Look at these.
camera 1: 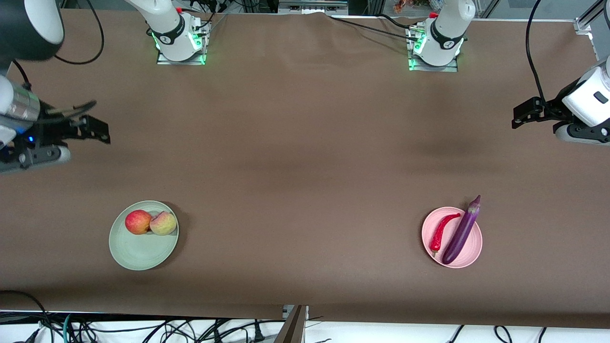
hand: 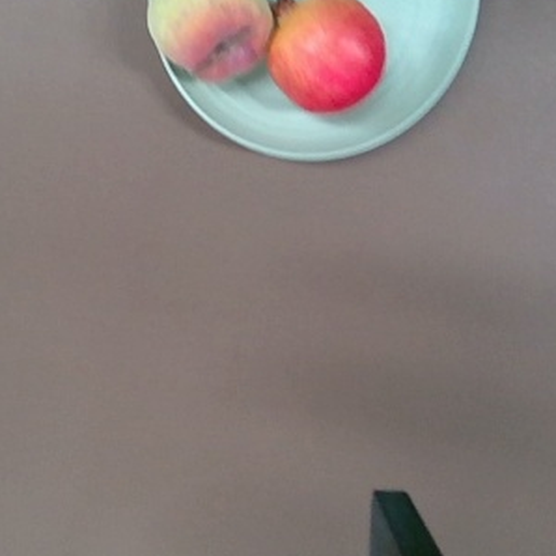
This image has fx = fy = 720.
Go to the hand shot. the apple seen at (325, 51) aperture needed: 8 centimetres.
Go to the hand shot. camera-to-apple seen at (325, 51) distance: 46 centimetres.
